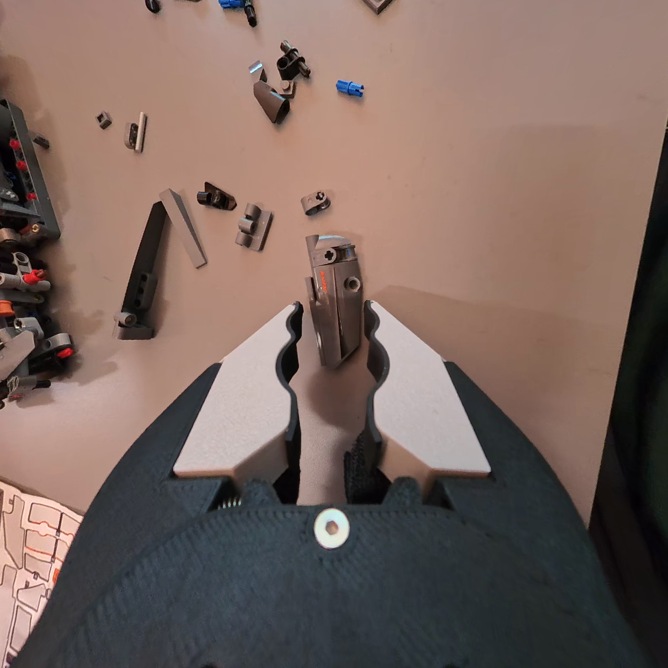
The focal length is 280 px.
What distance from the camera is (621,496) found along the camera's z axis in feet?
0.518

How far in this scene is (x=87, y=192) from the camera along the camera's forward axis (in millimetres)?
190

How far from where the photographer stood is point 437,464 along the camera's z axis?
63mm

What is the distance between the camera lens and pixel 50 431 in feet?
0.639

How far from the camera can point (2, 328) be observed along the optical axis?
0.167m

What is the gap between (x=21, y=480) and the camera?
0.200 metres

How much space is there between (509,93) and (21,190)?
31.1cm

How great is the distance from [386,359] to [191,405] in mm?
61

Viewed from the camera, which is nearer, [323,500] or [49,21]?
[323,500]

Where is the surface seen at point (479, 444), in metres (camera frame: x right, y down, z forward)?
(0.035, 0.027, 0.068)

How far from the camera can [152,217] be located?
0.169 metres

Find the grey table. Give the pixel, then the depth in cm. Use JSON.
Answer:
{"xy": [488, 181], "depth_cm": 14.3}

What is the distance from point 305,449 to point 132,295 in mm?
137

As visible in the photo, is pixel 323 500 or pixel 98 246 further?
pixel 98 246

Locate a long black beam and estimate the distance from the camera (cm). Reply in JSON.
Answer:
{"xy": [139, 275], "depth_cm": 17.0}

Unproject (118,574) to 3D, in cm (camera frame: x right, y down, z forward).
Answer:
(-3.6, 4.0, 4.7)

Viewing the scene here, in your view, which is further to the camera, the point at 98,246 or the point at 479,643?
the point at 98,246

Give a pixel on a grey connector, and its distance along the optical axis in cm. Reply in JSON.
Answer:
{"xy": [316, 203], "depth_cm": 15.3}

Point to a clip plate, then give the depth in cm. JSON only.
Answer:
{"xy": [253, 227], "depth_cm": 16.4}

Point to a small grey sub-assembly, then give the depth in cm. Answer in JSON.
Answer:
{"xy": [334, 302], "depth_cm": 14.2}

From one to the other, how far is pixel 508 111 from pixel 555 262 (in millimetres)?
81

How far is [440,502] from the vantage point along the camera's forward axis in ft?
0.197
